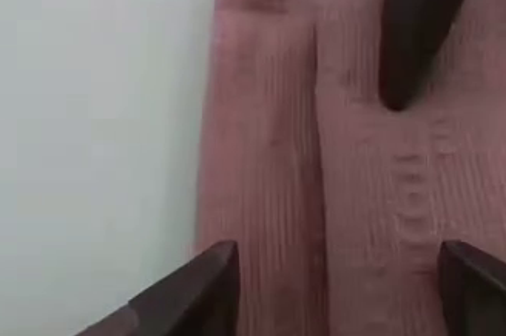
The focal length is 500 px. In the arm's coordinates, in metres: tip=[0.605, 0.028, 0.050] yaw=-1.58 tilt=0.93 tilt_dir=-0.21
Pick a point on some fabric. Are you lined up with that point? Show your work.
Fabric: pixel (259, 207)
Where the gripper would land, going straight down: (329, 278)
Offset right in the image: about -0.015 m
Offset up in the image: about 0.020 m
Image right, in the arm's axes = (cos(yaw), sin(yaw)) = (cos(-1.58), sin(-1.58)) = (-0.009, -1.000)
Image up, in the arm's axes = (-sin(yaw), cos(yaw)) = (1.000, -0.009)
Move = offset right * image right + offset up * image up = -0.015 * (-0.009, -1.000) + 0.020 * (1.000, -0.009) = (0.020, 0.015) m
New position = tip + move = (0.605, 0.028) + (0.020, 0.015) = (0.625, 0.043) m
Distance to move = sqrt(0.020^2 + 0.015^2) = 0.025 m
Lined up (within 0.02 m)? 0.025 >= 0.02, so no
